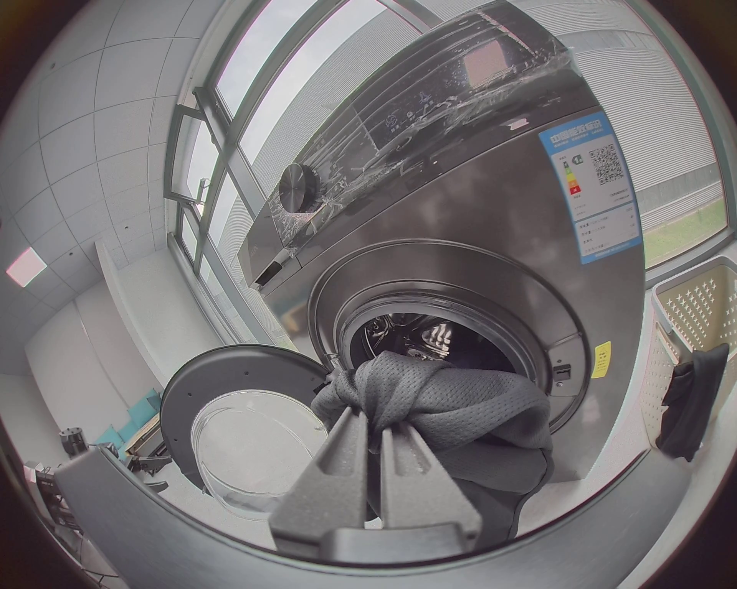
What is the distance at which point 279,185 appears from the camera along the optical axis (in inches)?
8.77

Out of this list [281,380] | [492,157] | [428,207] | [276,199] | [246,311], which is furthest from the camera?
[246,311]

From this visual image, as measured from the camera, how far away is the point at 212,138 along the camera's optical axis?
3.702 ft

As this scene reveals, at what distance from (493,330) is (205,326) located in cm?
390.4

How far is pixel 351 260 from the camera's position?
24.1 centimetres

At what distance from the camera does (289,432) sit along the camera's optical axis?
11.88 inches

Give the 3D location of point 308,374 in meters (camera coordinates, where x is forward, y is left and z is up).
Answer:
(0.364, 0.118, -0.158)

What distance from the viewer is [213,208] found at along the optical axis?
1792mm

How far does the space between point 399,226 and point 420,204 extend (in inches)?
1.19

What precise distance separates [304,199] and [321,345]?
289mm

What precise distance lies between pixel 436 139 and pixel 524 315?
0.604ft

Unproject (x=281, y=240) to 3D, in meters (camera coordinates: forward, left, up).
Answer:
(0.274, 0.127, 0.078)

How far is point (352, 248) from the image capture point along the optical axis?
229mm

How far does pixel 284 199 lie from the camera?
0.225m

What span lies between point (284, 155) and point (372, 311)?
1338 mm

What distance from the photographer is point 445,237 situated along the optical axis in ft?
0.565

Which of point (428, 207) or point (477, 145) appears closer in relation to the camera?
point (477, 145)

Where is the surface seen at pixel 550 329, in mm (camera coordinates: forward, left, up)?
(160, -188, -37)

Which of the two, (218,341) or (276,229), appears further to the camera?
(218,341)

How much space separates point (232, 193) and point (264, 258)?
184.0 cm

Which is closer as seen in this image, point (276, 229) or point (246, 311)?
point (276, 229)

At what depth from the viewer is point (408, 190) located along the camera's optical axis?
165mm

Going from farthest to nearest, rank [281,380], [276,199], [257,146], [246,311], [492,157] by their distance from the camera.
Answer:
1. [246,311]
2. [257,146]
3. [281,380]
4. [276,199]
5. [492,157]
